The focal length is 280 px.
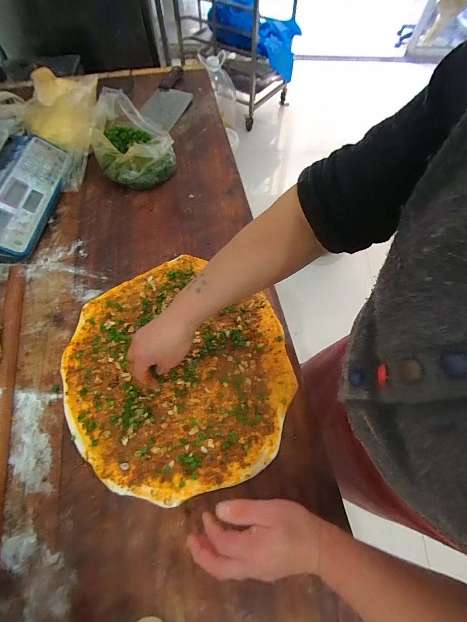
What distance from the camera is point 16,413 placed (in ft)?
1.429

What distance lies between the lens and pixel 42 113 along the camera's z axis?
60.8 centimetres

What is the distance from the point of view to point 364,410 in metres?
0.247

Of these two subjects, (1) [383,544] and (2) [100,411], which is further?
(1) [383,544]

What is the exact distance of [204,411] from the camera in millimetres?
428

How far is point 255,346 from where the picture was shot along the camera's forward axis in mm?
479

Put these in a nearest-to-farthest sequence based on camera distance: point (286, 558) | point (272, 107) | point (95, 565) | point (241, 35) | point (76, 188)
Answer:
point (286, 558) < point (95, 565) < point (76, 188) < point (241, 35) < point (272, 107)

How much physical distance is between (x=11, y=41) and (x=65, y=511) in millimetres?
1844

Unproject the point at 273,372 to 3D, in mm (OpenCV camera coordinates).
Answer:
(66, 102, 458)

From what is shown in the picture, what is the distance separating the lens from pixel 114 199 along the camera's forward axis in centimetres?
64.8

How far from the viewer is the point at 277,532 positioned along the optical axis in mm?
281

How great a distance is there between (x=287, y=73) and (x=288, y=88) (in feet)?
0.407

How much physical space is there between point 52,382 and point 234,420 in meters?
0.305

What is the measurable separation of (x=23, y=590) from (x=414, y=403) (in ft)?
1.636

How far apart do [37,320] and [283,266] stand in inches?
18.09

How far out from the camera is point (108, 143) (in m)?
0.595

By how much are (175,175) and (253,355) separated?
19.68 inches

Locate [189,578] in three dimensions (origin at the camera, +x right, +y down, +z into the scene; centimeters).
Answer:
(-5.4, 33.4, 34.4)

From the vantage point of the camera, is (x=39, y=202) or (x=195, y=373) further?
(x=39, y=202)

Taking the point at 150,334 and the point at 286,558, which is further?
the point at 150,334

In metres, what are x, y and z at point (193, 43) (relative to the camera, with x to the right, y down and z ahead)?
(-0.281, -1.882, 1.943)

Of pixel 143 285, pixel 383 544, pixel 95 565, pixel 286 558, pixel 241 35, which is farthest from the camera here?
pixel 241 35

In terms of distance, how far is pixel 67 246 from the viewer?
0.579 meters
